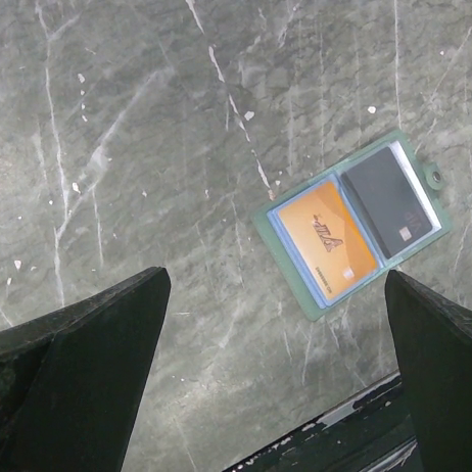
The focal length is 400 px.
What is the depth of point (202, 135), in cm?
32.1
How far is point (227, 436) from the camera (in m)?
0.317
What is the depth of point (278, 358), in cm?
33.0
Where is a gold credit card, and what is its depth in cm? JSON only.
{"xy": [321, 227], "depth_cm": 33.7}
